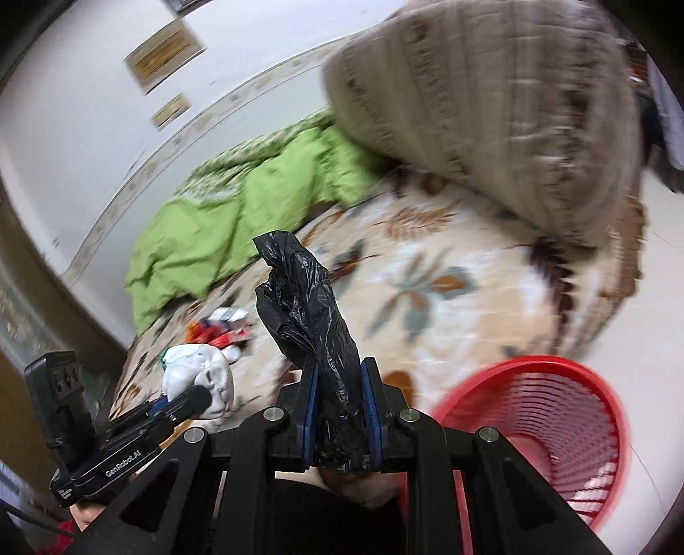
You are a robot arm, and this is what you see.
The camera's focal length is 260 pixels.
What depth would a depth sensor at the camera report for the surface at (384, 375)?
=> 11.2 inches
Could you estimate how far the surface at (543, 191) is from the camera?
=> 8.3 inches
What distance separates the surface at (352, 108) from the camera?
=> 21.8 inches
Which sits closer to the camera, the surface at (383, 398) or the surface at (239, 285), in this frame?
=> The surface at (383, 398)
I'd like the distance from the camera to the surface at (378, 104).
=> 18.4 inches
How much distance lies between the surface at (378, 104) and the surface at (239, 285), point to point?
=> 23.3 inches
Looking at this photo, what's the depth of the surface at (121, 281)?
=> 40.3 inches
How much is the distance from the surface at (383, 398) to the surface at (352, 108)?
=> 27.5 inches
